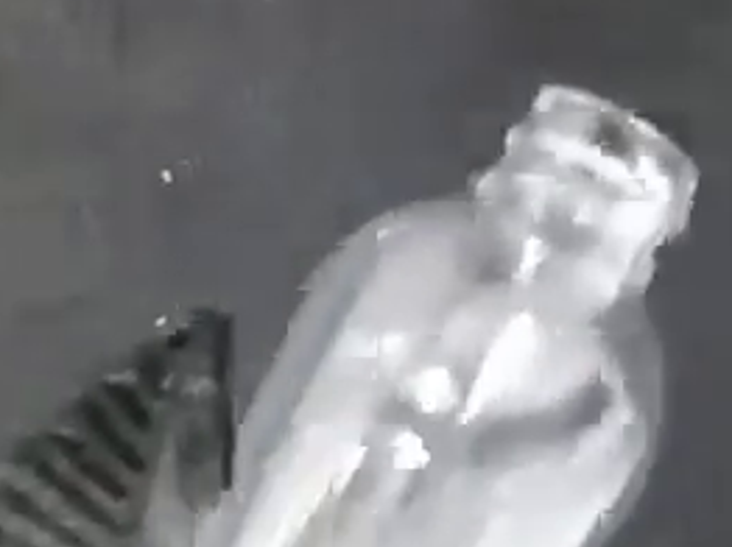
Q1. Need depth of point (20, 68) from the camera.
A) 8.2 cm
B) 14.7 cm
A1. B)

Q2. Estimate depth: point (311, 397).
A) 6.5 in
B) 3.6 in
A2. A)

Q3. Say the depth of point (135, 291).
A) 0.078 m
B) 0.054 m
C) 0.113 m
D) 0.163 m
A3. D)

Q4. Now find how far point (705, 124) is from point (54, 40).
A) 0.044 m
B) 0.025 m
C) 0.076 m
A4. C)

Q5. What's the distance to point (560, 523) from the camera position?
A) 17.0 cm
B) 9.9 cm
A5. A)

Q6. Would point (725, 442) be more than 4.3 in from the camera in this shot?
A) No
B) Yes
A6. B)

